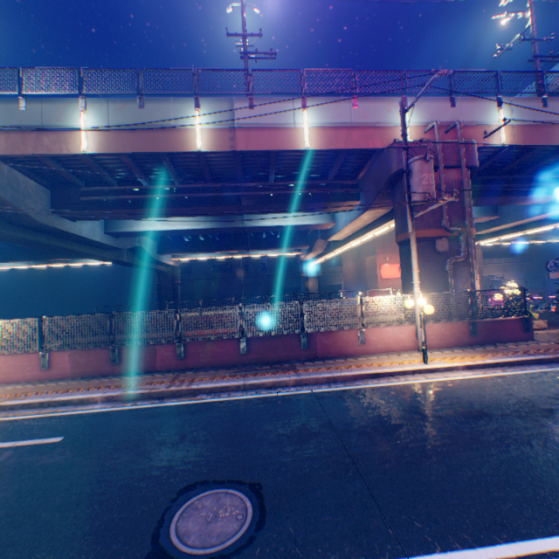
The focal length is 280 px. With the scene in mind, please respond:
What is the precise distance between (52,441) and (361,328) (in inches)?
375

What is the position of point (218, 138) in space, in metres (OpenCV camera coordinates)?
(-2.83, -6.57, 13.02)

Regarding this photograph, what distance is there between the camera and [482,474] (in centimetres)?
418

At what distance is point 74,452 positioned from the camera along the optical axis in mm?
5500

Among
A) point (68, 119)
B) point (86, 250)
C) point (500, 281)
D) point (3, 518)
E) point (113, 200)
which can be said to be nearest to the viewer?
point (3, 518)

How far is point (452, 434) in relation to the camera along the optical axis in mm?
5320

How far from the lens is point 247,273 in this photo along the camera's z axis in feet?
180

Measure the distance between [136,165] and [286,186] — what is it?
8.05m

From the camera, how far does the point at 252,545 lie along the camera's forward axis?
3.24 m

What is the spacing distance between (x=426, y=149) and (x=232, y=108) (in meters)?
9.22

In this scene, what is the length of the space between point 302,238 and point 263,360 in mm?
24567

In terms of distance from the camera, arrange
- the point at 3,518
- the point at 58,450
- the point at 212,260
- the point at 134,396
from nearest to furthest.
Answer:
the point at 3,518
the point at 58,450
the point at 134,396
the point at 212,260

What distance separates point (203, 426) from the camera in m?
6.24

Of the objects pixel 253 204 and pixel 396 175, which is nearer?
pixel 396 175

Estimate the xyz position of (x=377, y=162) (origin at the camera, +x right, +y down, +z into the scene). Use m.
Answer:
(5.05, -5.99, 14.37)

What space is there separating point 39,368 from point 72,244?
40.6 feet

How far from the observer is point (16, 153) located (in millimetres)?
12266

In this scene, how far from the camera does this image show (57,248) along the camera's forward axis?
1850 centimetres

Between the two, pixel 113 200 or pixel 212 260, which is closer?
pixel 113 200

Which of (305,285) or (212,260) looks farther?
(212,260)

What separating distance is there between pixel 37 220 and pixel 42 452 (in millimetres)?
13485

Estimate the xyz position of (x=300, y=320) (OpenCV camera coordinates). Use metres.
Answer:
(0.81, 1.57, 10.59)

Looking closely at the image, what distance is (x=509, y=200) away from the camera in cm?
1877
